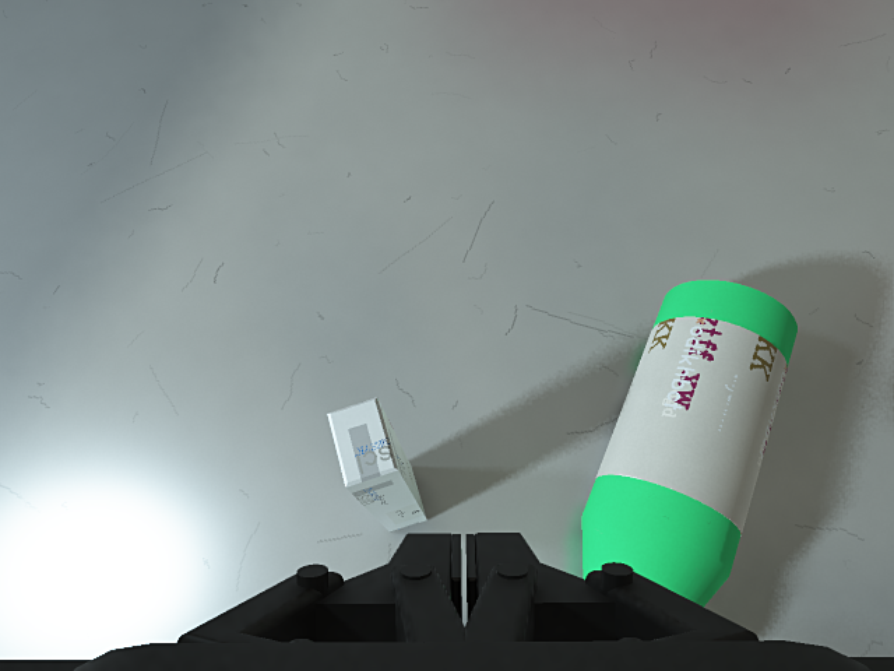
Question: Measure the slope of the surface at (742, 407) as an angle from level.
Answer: about 23°

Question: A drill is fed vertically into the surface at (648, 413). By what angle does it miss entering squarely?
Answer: about 44°

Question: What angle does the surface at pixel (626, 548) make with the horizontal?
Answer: about 34°

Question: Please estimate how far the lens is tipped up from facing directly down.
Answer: about 26°

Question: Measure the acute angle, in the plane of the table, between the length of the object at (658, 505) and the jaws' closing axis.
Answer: about 64°

